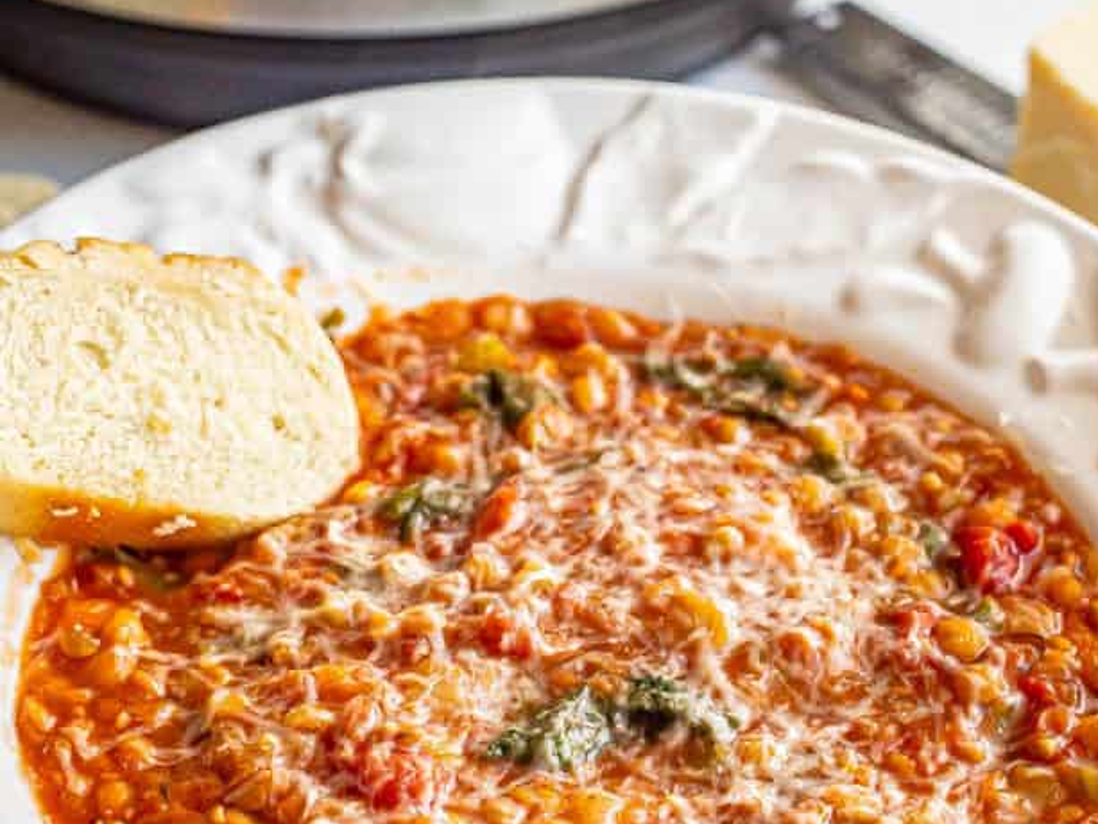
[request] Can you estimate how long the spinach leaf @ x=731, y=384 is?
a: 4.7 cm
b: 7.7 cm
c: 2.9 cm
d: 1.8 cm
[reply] c: 2.9 cm
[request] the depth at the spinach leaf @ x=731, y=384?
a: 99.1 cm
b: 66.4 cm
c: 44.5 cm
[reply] b: 66.4 cm
